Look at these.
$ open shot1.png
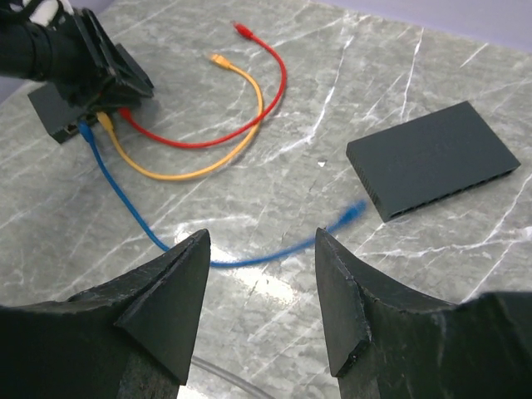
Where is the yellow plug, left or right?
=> left
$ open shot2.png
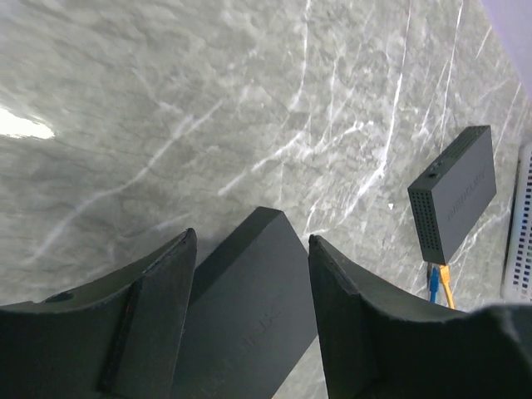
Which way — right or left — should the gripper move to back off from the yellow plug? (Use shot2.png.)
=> left
